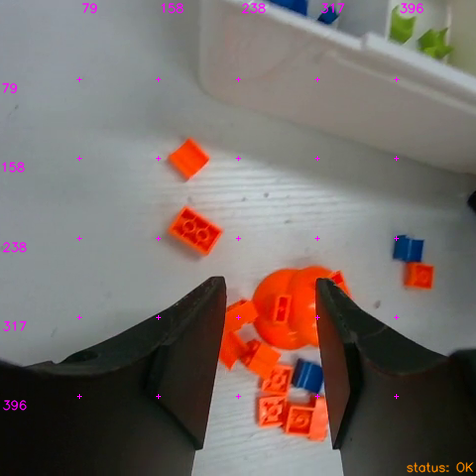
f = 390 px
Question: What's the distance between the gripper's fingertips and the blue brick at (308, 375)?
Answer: That's about 3.7in.

